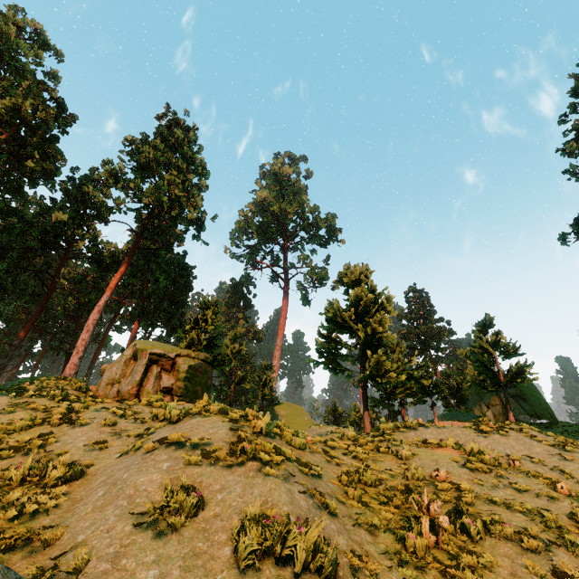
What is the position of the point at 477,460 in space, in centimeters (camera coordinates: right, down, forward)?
(559, 511, 862)

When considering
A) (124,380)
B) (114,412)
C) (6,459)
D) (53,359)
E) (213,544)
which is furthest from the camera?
(53,359)

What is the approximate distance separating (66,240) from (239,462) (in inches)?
1337

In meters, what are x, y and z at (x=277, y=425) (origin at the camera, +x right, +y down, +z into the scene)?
(-0.42, 4.64, 9.86)

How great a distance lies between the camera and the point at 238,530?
4.07 m

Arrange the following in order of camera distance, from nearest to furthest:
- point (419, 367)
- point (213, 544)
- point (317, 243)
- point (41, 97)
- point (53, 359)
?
point (213, 544)
point (419, 367)
point (41, 97)
point (317, 243)
point (53, 359)

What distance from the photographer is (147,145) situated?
29.0 metres

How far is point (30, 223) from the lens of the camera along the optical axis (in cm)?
2747

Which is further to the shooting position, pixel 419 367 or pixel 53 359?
pixel 53 359

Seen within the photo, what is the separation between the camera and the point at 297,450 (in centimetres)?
822

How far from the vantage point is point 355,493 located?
6.21m

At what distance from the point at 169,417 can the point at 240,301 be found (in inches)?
1942

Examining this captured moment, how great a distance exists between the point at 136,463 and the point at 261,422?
117 inches

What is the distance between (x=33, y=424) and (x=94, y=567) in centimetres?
667

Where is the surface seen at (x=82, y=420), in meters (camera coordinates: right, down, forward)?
(-5.84, 3.69, 8.17)

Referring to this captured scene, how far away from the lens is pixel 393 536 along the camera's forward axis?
512 cm

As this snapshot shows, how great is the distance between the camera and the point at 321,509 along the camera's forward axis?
5.02 metres

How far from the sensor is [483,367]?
54.0ft

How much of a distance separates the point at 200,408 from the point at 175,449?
8.69 ft

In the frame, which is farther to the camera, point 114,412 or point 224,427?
point 114,412

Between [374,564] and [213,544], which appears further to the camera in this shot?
[374,564]

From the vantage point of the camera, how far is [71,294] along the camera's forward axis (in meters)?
47.6

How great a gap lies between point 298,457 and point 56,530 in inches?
201
